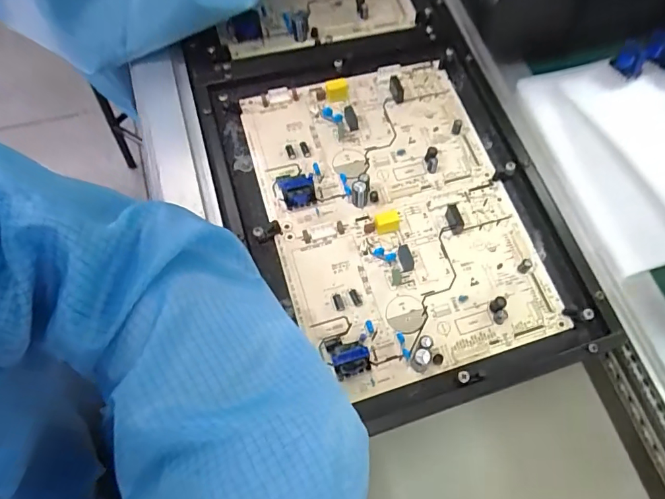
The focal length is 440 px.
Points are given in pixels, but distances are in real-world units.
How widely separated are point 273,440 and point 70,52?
392mm

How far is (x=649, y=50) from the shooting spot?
0.359 meters

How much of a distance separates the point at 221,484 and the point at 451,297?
0.203 metres

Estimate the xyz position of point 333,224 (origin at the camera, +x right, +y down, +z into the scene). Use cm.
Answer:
(0.3, -1.9, 36.4)

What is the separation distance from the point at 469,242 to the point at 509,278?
0.145 feet

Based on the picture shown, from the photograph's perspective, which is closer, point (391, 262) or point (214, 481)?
point (214, 481)

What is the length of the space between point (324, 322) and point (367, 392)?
0.201 ft

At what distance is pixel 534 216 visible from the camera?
1.208 feet

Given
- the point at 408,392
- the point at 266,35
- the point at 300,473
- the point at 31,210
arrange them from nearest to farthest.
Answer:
the point at 300,473, the point at 31,210, the point at 408,392, the point at 266,35

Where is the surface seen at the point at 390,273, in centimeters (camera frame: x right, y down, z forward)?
(4.8, 2.0, 34.9)

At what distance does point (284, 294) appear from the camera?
0.349m

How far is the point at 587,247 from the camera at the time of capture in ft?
1.131

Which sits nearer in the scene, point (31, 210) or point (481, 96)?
point (31, 210)

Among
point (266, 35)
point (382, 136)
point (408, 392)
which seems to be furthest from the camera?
point (266, 35)

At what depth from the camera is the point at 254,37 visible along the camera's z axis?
0.477 metres

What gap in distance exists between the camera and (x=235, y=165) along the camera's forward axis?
0.404 metres

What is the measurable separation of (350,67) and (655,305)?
13.28 inches

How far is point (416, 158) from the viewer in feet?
1.287

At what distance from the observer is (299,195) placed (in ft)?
1.207

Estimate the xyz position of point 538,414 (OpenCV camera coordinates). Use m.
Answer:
(0.182, 0.146, 0.361)

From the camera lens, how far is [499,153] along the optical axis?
0.395 meters

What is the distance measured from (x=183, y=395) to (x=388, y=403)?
135mm

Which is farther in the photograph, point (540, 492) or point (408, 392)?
point (540, 492)
